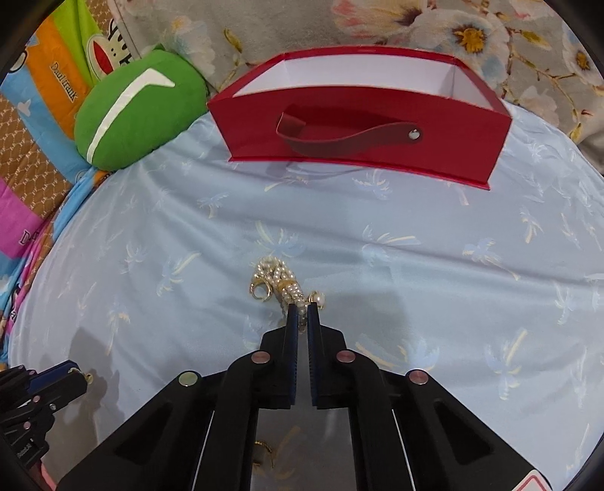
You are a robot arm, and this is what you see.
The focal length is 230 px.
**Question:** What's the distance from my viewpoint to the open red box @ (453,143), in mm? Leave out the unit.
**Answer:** 171

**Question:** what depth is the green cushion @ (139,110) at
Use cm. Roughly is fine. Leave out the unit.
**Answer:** 34

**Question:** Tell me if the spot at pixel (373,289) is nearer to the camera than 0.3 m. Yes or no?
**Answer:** yes

